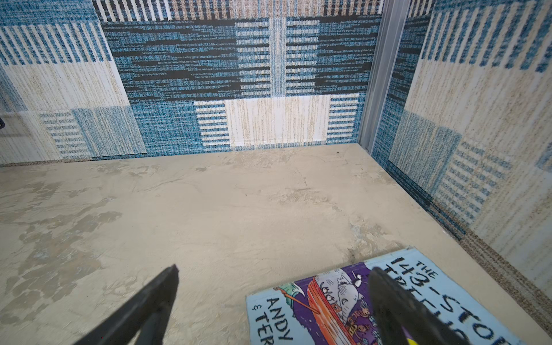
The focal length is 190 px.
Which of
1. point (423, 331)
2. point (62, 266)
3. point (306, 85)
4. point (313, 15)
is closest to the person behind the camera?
point (423, 331)

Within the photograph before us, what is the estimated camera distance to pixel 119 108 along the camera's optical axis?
0.441m

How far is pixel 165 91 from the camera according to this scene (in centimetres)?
43.4

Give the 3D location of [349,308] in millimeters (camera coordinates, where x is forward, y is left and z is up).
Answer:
(171, -67, -114)

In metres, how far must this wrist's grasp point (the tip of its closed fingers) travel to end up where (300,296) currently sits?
0.110

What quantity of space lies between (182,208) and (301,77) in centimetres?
35.7

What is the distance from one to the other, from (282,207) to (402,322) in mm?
240

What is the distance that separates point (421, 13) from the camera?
13.28 inches

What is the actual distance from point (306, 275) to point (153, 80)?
464 millimetres

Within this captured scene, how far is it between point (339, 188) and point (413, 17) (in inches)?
12.76

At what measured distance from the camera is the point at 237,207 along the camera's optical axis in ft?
1.022

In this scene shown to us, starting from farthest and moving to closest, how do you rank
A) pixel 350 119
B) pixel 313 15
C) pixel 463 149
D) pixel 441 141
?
1. pixel 350 119
2. pixel 313 15
3. pixel 441 141
4. pixel 463 149

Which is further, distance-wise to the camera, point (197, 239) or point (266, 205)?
point (266, 205)

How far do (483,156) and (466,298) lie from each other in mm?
186

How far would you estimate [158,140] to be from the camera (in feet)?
1.582

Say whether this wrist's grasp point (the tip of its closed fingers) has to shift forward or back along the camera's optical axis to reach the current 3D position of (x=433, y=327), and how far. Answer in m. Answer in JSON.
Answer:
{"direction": "back", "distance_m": 0.033}

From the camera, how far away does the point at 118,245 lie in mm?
258

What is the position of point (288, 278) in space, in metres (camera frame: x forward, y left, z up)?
(0.218, -0.017, -0.114)

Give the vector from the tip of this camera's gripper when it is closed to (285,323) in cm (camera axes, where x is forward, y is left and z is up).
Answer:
(7.0, -1.2, -7.1)

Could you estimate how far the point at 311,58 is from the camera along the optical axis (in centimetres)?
42.8

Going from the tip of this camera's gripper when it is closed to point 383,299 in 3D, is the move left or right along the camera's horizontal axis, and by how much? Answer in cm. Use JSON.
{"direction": "right", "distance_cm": 4.8}

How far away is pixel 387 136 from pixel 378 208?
0.222m

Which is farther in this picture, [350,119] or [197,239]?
[350,119]

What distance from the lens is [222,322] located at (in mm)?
186

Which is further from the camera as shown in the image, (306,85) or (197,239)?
(306,85)

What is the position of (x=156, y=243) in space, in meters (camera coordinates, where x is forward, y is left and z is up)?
(0.259, 0.155, -0.092)

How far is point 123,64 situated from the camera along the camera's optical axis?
15.88 inches
